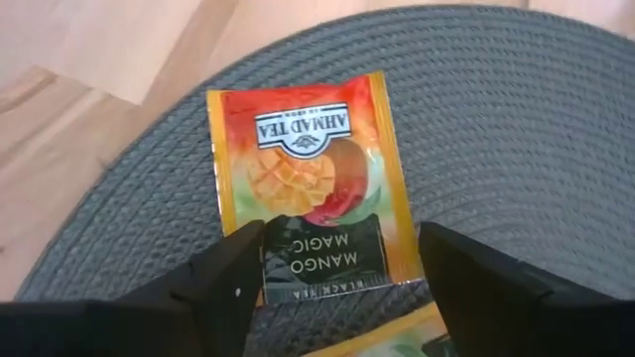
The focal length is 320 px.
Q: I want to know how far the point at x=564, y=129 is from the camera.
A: approximately 13.6 centimetres
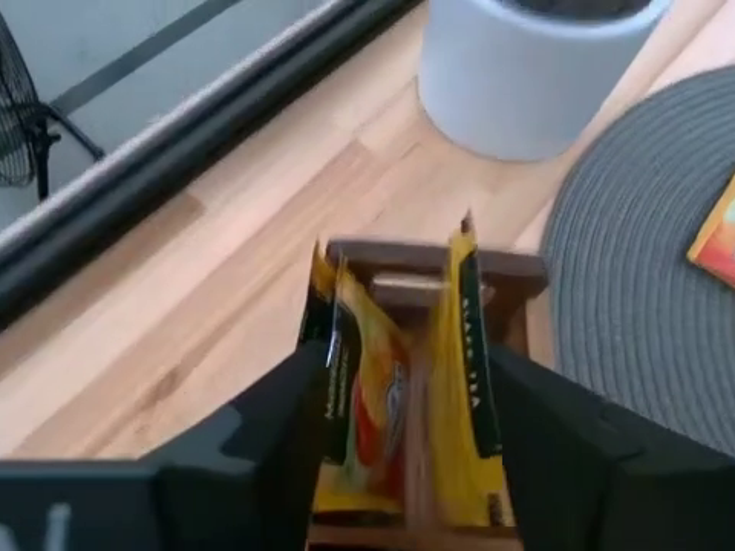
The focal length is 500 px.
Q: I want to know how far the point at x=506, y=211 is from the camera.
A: approximately 23.4 centimetres
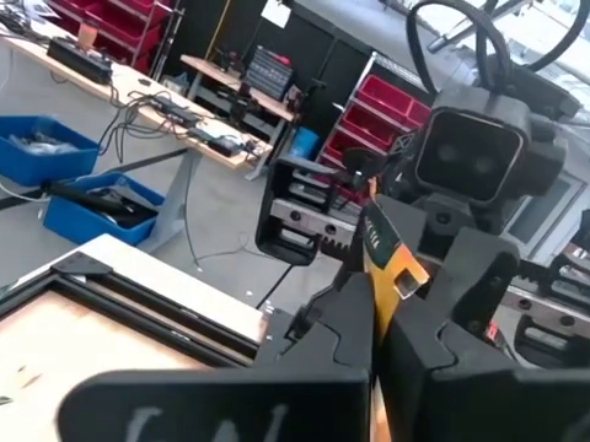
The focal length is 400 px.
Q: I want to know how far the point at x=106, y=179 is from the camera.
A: approximately 236.7 centimetres
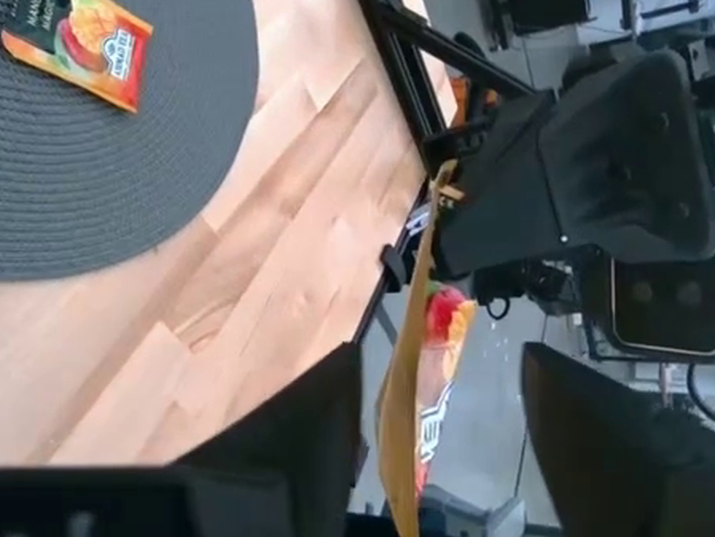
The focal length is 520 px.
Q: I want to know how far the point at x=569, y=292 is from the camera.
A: approximately 78.2 centimetres
